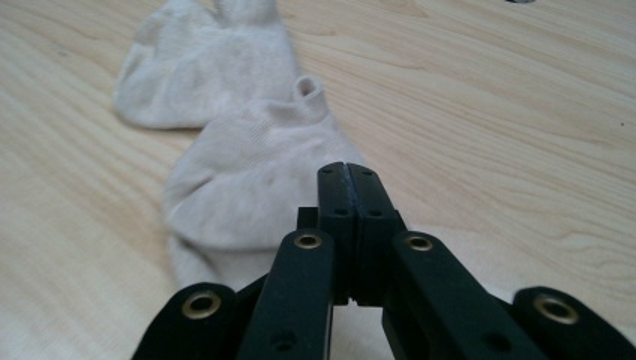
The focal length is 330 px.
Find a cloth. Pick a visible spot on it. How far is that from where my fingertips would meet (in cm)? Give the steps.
Where the fingertips would meet: at (343, 198), depth ~ 11.2 cm
Cloth: at (210, 60), depth ~ 16.7 cm
Forward = object depth - fingertip depth = 16.7 - 11.2 = 5.5 cm
Right of the fingertips ~ -6.4 cm
Down from the fingertips ~ -6.8 cm
Straight-line distance = sqrt(forward**2 + right**2 + down**2) = sqrt(5.5**2 + (-6.4)**2 + (-6.8)**2) = 10.8 cm
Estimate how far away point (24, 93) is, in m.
0.17
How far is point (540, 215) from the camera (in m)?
0.16
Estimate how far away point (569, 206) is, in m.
0.16
